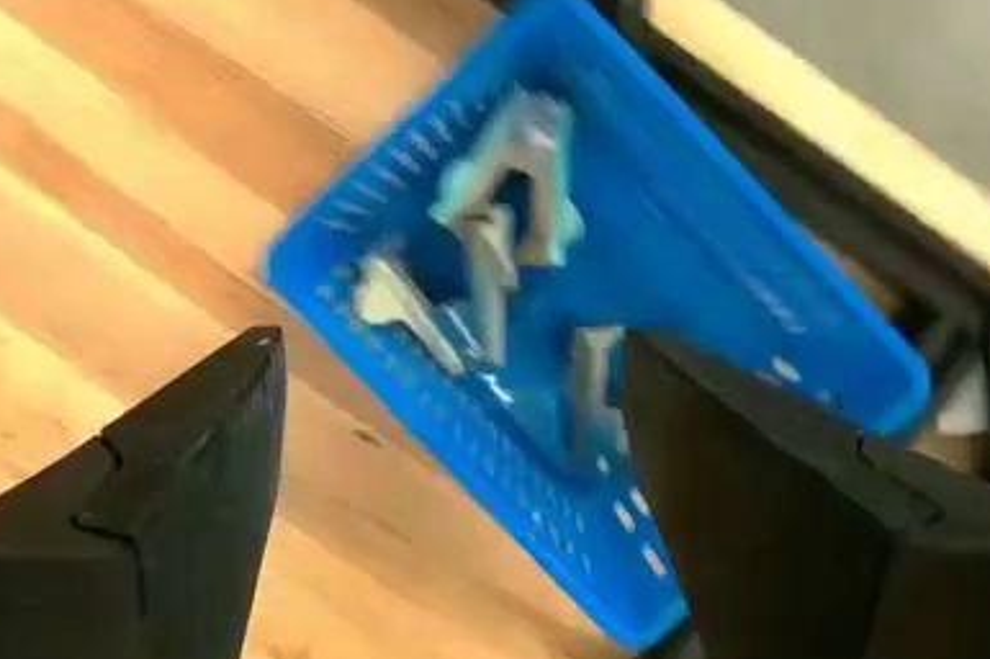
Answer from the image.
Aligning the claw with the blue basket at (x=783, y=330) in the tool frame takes 0.12 meters right and 0.07 meters down.
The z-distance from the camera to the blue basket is 0.26 meters.
